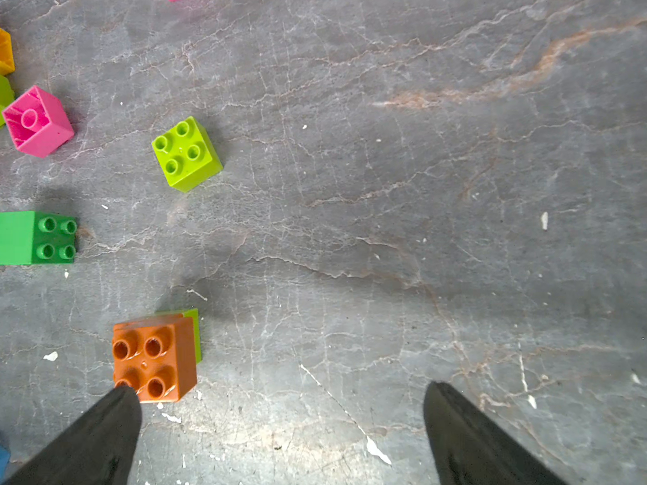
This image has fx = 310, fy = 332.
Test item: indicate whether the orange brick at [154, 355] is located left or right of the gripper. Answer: left
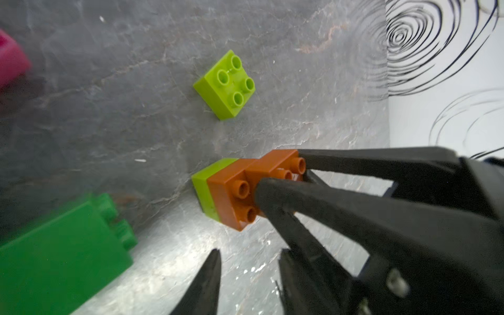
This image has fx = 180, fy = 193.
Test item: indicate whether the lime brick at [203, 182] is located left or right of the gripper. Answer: left
